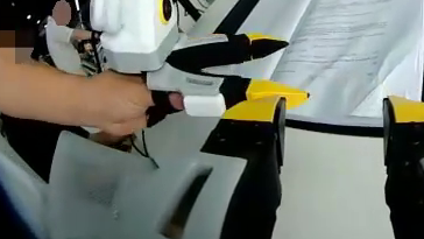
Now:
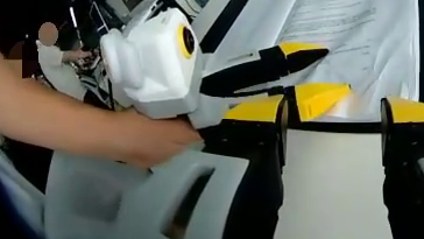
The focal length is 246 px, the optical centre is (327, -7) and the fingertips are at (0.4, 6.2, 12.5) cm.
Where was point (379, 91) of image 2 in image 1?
[383, 95]
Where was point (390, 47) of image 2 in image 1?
[397, 57]
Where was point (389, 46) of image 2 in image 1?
[396, 56]
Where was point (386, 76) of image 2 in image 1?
[390, 82]
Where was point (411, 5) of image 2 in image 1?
[419, 18]
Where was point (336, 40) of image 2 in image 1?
[344, 45]
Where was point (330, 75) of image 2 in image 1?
[336, 79]
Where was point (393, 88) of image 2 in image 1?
[396, 92]
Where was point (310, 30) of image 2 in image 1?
[320, 35]
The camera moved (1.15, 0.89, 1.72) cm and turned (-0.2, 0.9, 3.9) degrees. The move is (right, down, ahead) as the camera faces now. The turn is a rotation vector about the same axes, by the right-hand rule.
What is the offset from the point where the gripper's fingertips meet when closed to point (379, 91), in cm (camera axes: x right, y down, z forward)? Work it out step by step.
In image 1: (383, 95)
Lens distortion: too large to triangulate
Depth ≈ 17.8 cm
Right of the camera ≈ 4.0 cm
Down from the camera ≈ 7.6 cm
Offset = (right, down, depth) - fingertips = (4.0, 7.6, 17.8) - (0.4, 6.2, 12.5) = (3.6, 1.4, 5.3) cm
If I closed now, would that point be between the fingertips? no
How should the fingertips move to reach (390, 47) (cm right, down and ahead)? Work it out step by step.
In image 1: (397, 57)
Lens distortion: small
With the camera's turn undone = (397, 57) rotated by (0.2, -0.9, -3.9) degrees = (397, 51)
Disparity in x = 397 - 390 = 7 px, too small to triangulate
Depth ≈ 20.7 cm
Right of the camera ≈ 5.5 cm
Down from the camera ≈ 4.7 cm
Offset = (right, down, depth) - fingertips = (5.5, 4.7, 20.7) - (0.4, 6.2, 12.5) = (5.1, -1.5, 8.2) cm
If I closed now, would that point be between the fingertips? no
